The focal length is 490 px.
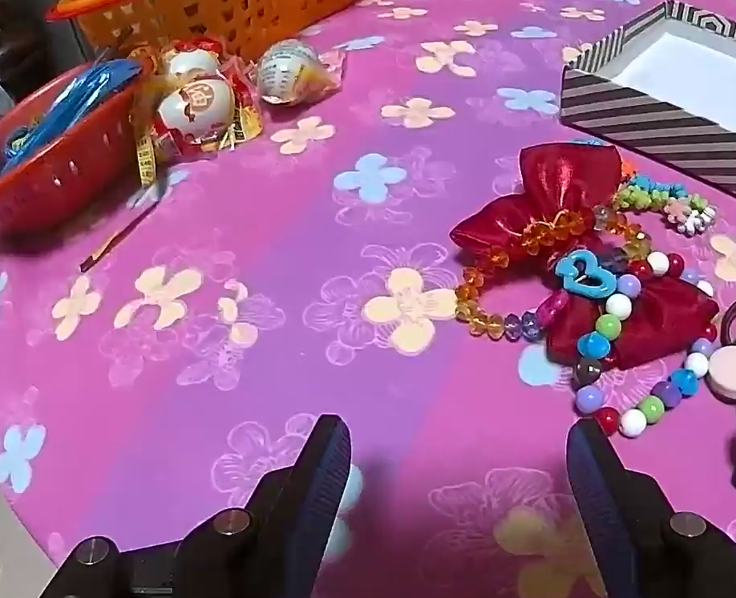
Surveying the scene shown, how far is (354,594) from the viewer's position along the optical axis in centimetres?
13.2

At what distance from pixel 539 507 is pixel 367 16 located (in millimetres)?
468

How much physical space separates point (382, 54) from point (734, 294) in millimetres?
302

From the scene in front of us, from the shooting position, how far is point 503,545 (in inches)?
5.26

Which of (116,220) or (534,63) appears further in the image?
(534,63)

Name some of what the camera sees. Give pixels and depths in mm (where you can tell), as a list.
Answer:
- orange bead bracelet (503, 285)
- red bow (568, 189): 190 mm
- pink flowered bed cover (271, 237): 242 mm

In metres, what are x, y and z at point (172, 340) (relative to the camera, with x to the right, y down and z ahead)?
(-0.089, 0.018, 0.211)

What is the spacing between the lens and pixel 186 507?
16.0cm

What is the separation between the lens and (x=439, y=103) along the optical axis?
0.300 metres

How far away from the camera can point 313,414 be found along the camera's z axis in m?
0.176

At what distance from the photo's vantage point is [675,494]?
12.9 cm

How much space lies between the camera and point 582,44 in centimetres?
34.5

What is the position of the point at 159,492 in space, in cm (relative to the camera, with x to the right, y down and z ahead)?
(-8.1, 7.1, 16.5)

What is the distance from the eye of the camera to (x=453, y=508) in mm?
145

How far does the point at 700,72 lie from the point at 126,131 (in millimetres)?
419

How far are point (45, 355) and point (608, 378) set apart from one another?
268mm

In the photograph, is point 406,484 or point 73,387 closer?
point 406,484

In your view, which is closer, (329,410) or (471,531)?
(471,531)
